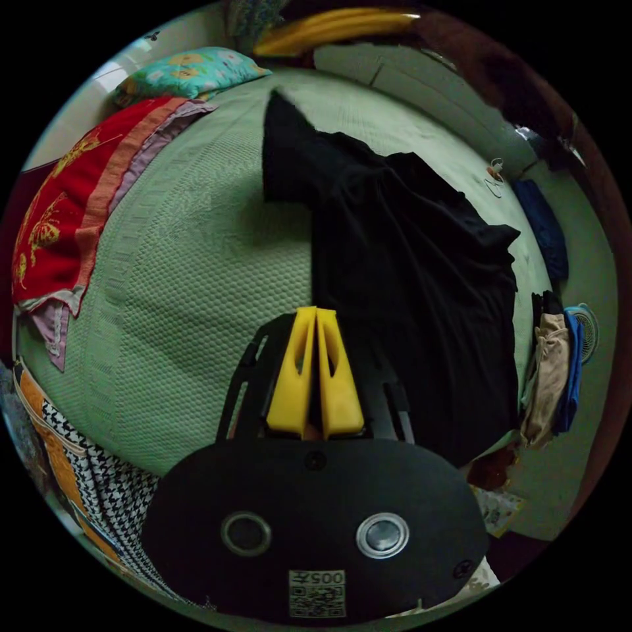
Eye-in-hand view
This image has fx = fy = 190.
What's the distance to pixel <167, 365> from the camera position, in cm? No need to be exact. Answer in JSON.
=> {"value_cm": 22}
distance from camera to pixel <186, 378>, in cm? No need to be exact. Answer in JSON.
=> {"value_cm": 23}
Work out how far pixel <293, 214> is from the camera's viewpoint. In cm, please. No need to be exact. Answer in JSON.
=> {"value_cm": 28}
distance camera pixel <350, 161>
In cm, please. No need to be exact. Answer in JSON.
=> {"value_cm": 31}
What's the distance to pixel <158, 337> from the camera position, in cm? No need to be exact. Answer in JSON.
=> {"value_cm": 22}
